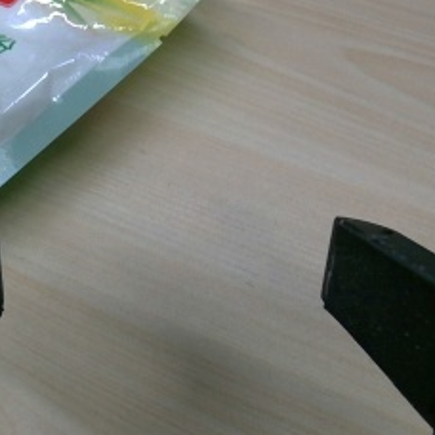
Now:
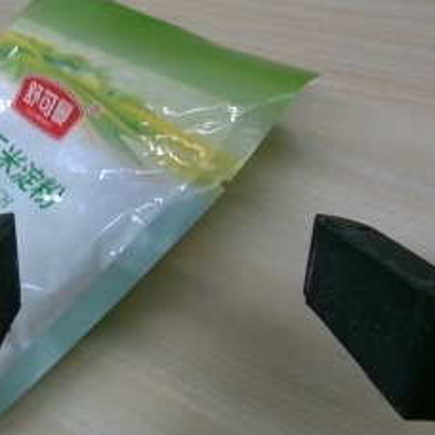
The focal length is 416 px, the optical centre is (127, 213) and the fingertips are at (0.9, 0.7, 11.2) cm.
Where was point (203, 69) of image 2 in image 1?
out of view
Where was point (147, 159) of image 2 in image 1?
[94, 20]
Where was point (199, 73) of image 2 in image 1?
out of view
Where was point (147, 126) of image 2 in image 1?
out of view
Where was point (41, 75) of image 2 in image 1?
out of view
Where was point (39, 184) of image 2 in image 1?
out of view
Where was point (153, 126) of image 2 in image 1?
out of view
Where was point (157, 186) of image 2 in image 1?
[103, 39]
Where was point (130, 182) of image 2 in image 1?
[78, 37]
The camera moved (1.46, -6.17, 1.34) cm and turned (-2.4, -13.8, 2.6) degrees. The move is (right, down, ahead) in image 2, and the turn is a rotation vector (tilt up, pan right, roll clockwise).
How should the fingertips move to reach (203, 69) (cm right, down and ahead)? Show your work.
Same point in image 1: out of view, so can't triangulate
Depth by eye ≈ 14.3 cm
Right of the camera = (x - centre x) · depth / focal length = (203 - 127) · 14.3 / 416 = 2.6 cm
Down from the camera = (y - centre y) · depth / focal length = (69 - 213) · 14.3 / 416 = -5.0 cm
From the fingertips = (right, down, depth) - fingertips = (2.6, -5.0, 14.3) - (0.9, 0.7, 11.2) = (1.7, -5.7, 3.1) cm
Between the fingers? no
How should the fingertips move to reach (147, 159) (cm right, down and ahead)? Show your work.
Same point in image 1: (94, 20)
Lens distortion: small
With the camera's turn undone = (94, 20) rotated by (2.4, 13.8, -2.6) degrees = (186, -4)
Parallax in y = -4 - 159 = -163 px
Pixels from centre = -4 - 213 = -217 px
Depth = (focal length · move down - pixels from centre · move ahead) / parallax = (416 · (-6.17) - (-217) · 1.34) / (-163) = (-2566.72 - (-290.78)) / (-163) = -2275.94 / (-163) = 14.0 cm
Right of the camera = (x - centre x) · depth / focal length = (147 - 127) · 14.0 / 416 = 0.7 cm
Down from the camera = (y - centre y) · depth / focal length = (159 - 213) · 14.0 / 416 = -1.8 cm
From the fingertips = (right, down, depth) - fingertips = (0.7, -1.8, 14.0) - (0.9, 0.7, 11.2) = (-0.2, -2.5, 2.8) cm
Between the fingers? no
